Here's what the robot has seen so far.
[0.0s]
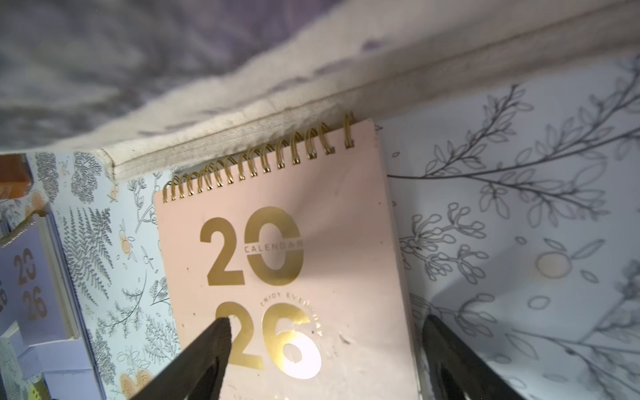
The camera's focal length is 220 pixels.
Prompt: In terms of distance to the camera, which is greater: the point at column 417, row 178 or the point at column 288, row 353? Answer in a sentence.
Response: Depth comparison of the point at column 417, row 178 and the point at column 288, row 353: the farther is the point at column 288, row 353.

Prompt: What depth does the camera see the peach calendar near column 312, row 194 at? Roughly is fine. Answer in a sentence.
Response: The camera depth at the peach calendar near column 312, row 194 is 10 cm.

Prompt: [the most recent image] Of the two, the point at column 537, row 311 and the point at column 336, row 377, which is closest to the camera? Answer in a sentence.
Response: In the depth comparison of the point at column 537, row 311 and the point at column 336, row 377, the closer one is the point at column 537, row 311.

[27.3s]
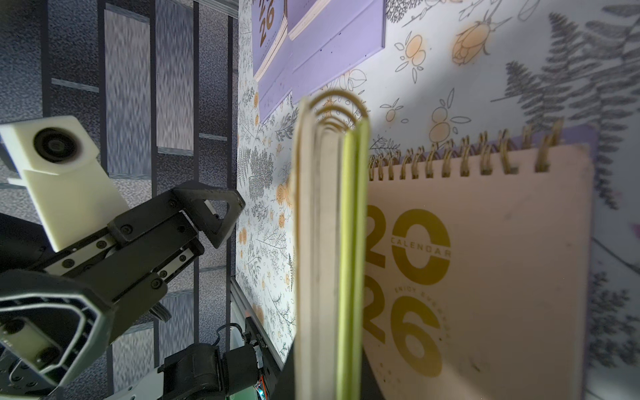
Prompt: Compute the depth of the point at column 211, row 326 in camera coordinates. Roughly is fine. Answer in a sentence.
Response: Seen from the camera, the point at column 211, row 326 lies at a depth of 67 cm.

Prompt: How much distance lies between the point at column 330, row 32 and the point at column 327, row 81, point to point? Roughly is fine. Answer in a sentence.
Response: The distance from the point at column 330, row 32 to the point at column 327, row 81 is 4 cm.

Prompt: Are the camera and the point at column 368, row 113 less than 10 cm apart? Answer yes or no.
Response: no

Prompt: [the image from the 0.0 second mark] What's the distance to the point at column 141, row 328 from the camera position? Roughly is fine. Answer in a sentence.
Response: The estimated depth of the point at column 141, row 328 from the camera is 21 cm.

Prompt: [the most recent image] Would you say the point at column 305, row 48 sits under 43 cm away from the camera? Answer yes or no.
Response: yes

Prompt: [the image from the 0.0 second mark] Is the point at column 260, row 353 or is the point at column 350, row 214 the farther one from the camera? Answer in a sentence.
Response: Between the point at column 350, row 214 and the point at column 260, row 353, the one that lies farther from the camera is the point at column 260, row 353.

